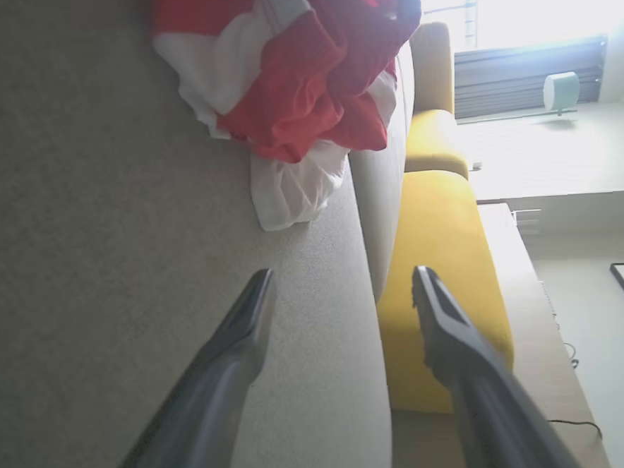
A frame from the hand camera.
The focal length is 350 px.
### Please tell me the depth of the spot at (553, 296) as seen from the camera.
The spot at (553, 296) is at a depth of 154.6 centimeters.

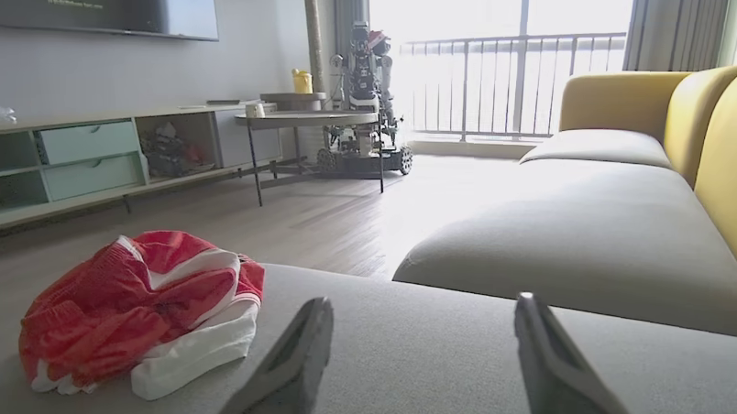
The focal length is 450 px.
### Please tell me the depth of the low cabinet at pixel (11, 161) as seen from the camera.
The low cabinet at pixel (11, 161) is at a depth of 205.3 centimeters.

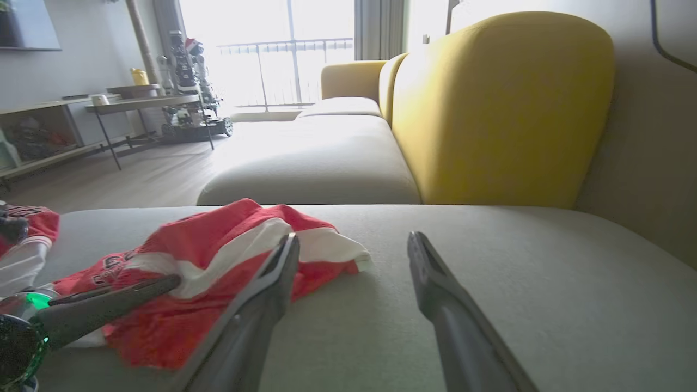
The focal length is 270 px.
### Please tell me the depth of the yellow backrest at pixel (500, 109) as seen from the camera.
The yellow backrest at pixel (500, 109) is at a depth of 49.3 centimeters.

